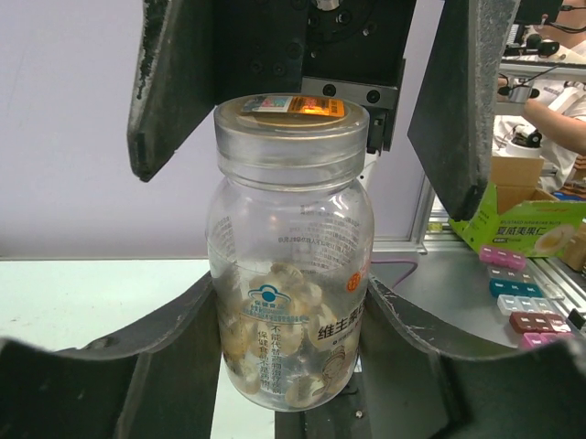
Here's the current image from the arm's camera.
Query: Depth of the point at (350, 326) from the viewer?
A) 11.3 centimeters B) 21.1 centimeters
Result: A
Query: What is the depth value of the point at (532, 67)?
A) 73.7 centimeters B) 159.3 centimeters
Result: A
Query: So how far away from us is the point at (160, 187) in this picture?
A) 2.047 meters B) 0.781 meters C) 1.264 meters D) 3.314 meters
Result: B
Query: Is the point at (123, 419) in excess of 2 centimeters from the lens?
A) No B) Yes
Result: B
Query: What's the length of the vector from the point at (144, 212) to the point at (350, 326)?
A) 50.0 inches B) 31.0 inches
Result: B
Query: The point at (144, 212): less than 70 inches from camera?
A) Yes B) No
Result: A
